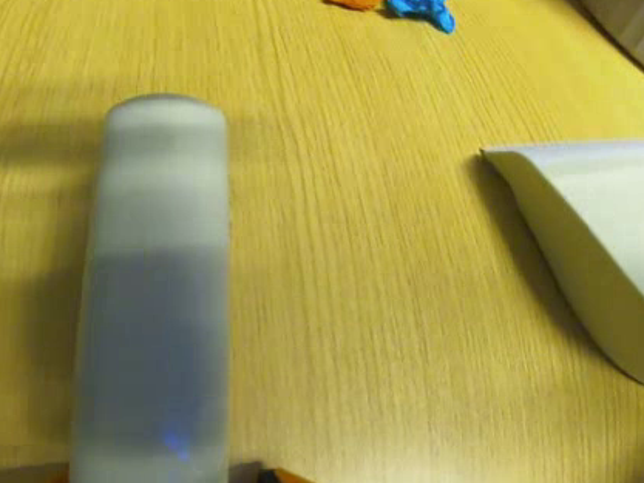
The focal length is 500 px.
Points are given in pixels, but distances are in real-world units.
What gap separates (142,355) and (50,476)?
6.7cm

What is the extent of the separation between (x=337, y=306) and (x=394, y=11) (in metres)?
0.209

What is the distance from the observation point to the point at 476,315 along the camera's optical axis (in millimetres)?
185

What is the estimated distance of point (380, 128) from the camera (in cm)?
21.8

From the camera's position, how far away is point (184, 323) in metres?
0.109

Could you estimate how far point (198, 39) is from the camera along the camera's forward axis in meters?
0.220

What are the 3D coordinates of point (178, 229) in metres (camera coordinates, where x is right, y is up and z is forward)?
(-0.035, 0.004, 0.118)

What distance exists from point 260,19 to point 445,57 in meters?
0.105

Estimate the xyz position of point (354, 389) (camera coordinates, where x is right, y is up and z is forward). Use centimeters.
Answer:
(1.3, -5.5, 15.9)

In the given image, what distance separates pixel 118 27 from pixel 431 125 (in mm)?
163

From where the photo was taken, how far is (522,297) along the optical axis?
7.67 inches

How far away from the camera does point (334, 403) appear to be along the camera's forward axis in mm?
155

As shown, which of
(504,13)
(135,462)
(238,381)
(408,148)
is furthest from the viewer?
(504,13)

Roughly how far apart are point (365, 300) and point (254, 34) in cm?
15.8

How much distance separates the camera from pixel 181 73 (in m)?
0.206

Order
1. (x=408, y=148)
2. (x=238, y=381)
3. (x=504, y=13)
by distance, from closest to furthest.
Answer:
(x=238, y=381) → (x=408, y=148) → (x=504, y=13)

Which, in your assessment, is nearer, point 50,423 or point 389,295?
point 50,423

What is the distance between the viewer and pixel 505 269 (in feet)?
0.652

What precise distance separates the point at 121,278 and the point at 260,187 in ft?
0.288

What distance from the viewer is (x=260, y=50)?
0.738 feet

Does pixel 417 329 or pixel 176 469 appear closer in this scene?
pixel 176 469

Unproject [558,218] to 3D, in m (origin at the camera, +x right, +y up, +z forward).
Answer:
(0.096, 0.011, 0.182)

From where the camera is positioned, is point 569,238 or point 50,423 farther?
point 569,238
